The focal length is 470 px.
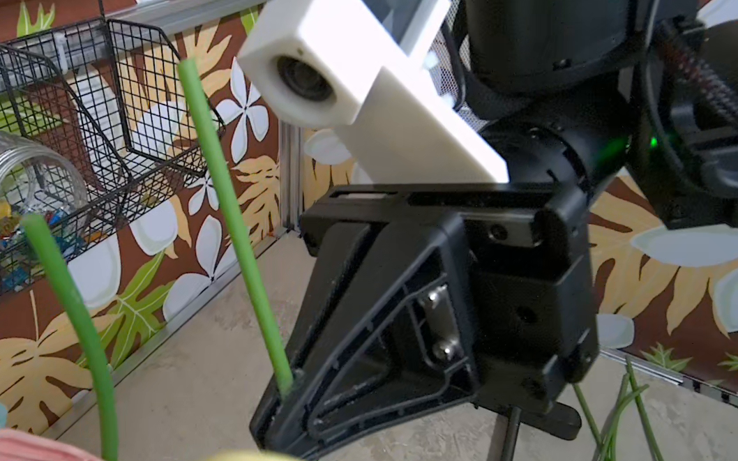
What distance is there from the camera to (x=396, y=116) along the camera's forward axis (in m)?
0.155

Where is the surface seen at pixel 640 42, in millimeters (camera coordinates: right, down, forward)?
(89, -59, 198)

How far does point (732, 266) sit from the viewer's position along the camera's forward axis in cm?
67.9

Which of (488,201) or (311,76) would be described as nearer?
(311,76)

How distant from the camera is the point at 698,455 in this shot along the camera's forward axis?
1.981ft

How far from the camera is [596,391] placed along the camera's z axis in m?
0.659

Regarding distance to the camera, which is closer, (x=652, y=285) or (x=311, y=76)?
(x=311, y=76)

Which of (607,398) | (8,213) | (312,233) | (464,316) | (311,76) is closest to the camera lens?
(311,76)

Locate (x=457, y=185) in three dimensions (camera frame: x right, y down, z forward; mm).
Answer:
(28, -13, 175)

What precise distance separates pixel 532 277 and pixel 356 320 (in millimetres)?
54

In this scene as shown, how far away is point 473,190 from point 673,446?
588 millimetres

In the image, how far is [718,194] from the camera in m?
0.201

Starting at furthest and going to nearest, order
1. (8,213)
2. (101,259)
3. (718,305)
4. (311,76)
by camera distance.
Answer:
(718,305) > (101,259) > (8,213) > (311,76)

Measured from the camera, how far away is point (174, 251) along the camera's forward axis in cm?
65.5

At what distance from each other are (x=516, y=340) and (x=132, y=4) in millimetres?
515

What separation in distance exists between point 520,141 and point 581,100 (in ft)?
0.096

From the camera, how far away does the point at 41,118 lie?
1.372ft

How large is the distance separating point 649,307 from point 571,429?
0.238m

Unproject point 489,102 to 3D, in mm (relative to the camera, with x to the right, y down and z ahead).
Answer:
(45, -47, 217)

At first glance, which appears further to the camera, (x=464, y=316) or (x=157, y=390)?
(x=157, y=390)

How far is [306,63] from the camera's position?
0.449 feet

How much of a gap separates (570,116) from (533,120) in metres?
0.013

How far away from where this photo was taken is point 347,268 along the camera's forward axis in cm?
16.6
